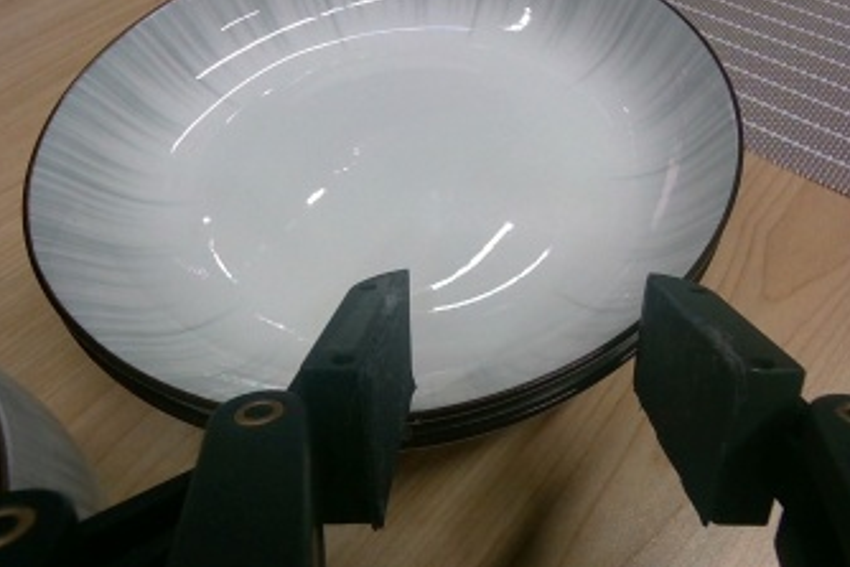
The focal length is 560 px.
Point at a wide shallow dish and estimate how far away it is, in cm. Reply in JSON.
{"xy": [301, 143], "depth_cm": 17.6}
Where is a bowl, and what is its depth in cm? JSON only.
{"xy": [6, 446], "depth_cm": 7.5}
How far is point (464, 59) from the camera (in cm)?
19.3
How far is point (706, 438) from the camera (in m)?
0.08
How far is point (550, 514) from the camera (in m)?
0.13
